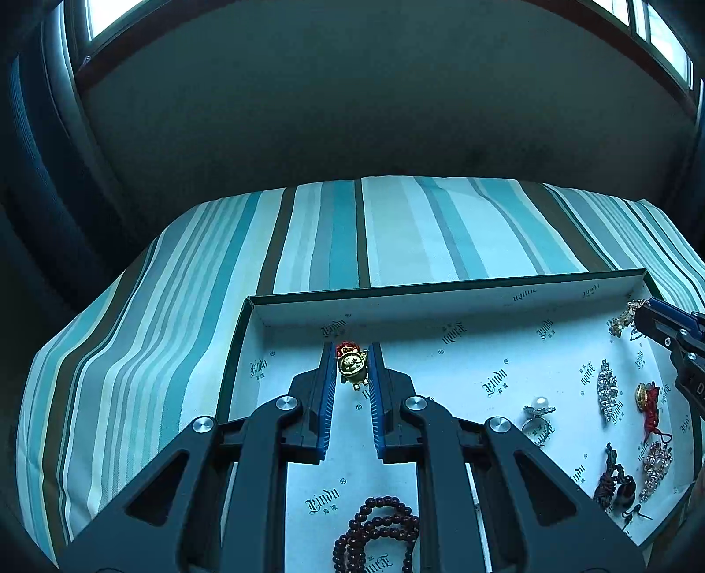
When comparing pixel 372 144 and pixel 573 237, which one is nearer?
pixel 573 237

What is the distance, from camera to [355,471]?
0.392ft

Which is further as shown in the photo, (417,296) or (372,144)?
(372,144)

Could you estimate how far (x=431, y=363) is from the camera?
0.507 feet

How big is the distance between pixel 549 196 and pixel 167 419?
47.9 centimetres

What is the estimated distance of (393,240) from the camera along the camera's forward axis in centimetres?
23.3

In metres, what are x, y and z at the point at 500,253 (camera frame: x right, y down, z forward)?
(0.127, -0.028, 0.208)

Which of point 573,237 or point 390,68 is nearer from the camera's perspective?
point 573,237

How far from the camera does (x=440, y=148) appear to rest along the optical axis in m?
0.50

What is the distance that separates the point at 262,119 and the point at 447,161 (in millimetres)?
398

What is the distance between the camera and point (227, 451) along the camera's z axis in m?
0.06

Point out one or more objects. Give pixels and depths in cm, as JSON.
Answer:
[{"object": "gold charm", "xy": [353, 368], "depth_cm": 12.3}]

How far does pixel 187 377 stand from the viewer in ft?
0.54

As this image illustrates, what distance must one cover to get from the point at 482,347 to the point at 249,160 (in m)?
0.56

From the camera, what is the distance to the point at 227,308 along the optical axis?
8.60 inches

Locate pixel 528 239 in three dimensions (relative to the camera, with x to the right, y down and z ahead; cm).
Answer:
(16.9, -4.4, 21.9)

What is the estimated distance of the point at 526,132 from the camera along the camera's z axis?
1.464ft

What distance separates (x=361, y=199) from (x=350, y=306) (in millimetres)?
171
